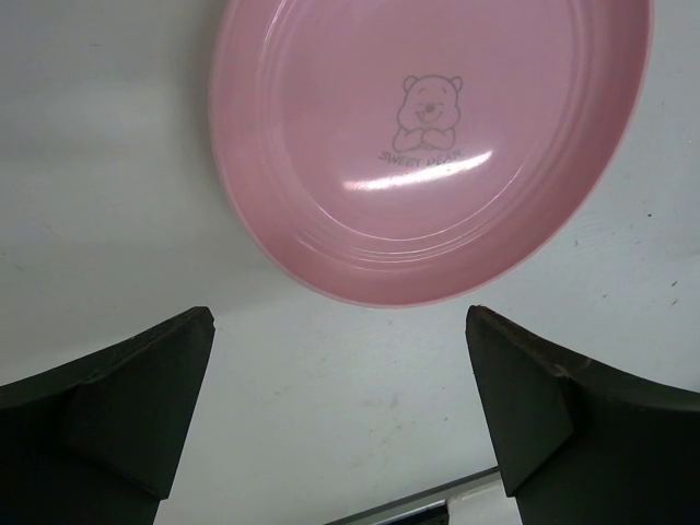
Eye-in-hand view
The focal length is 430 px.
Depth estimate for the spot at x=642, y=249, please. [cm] I'd say 31.2 cm.
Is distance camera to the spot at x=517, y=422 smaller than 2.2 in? Nope.
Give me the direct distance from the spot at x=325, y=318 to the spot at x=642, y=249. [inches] It's about 9.4 in.
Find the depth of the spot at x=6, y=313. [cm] I'd estimate 20.3 cm.
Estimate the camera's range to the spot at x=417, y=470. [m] The depth is 0.407 m.
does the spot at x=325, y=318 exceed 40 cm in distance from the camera Nope.
